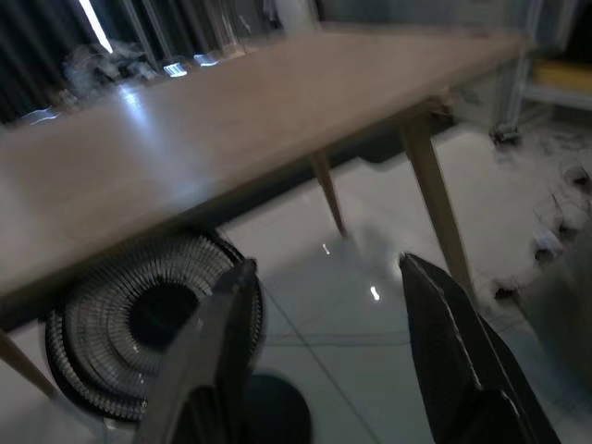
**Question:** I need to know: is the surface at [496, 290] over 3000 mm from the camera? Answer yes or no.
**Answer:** no

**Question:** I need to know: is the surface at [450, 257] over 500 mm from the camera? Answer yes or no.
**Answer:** yes

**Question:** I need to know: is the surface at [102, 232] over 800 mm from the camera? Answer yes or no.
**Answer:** no

